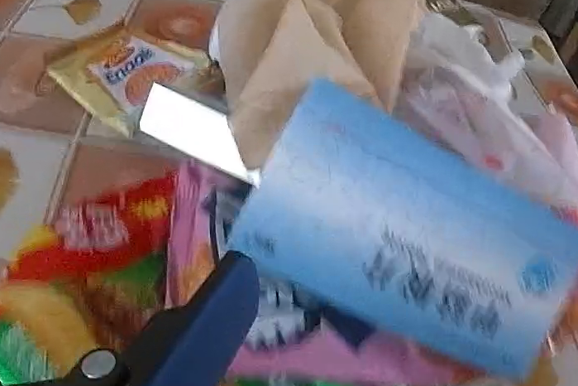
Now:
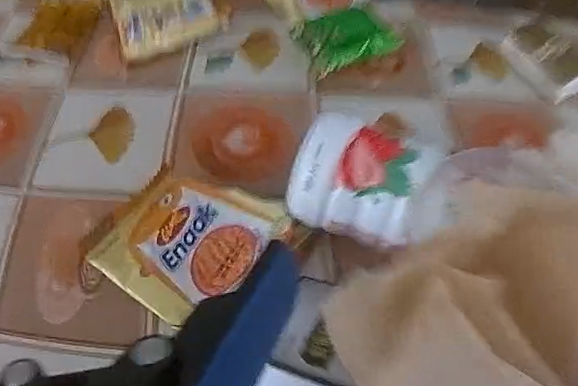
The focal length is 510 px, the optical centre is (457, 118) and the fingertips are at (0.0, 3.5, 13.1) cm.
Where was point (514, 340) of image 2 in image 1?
[344, 50]
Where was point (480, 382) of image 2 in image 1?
[315, 59]
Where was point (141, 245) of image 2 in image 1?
[92, 66]
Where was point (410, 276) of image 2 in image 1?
out of view
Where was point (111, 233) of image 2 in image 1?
[71, 55]
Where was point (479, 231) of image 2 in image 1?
out of view
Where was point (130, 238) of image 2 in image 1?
[85, 60]
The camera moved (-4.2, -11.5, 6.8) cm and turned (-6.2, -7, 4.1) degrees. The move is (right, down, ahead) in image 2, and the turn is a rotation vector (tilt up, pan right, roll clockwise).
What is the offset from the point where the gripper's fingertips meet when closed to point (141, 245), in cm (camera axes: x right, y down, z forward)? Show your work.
Match in image 1: (92, 66)
Lens distortion: too large to triangulate
Estimated depth ~ 22.3 cm
Right of the camera ~ -16.5 cm
Down from the camera ~ 6.6 cm
Offset = (right, down, depth) - fingertips = (-16.5, 6.6, 22.3) - (0.0, 3.5, 13.1) = (-16.5, 3.1, 9.2) cm
Would the fingertips close on that exact spot? no
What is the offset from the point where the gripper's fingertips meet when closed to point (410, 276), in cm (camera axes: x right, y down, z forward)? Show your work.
Match in image 1: out of view, so can't triangulate
Estimated depth ~ 13.9 cm
Right of the camera ~ -1.3 cm
Down from the camera ~ 4.5 cm
Offset = (right, down, depth) - fingertips = (-1.3, 4.5, 13.9) - (0.0, 3.5, 13.1) = (-1.3, 1.0, 0.8) cm
Would the fingertips close on that exact spot? maybe
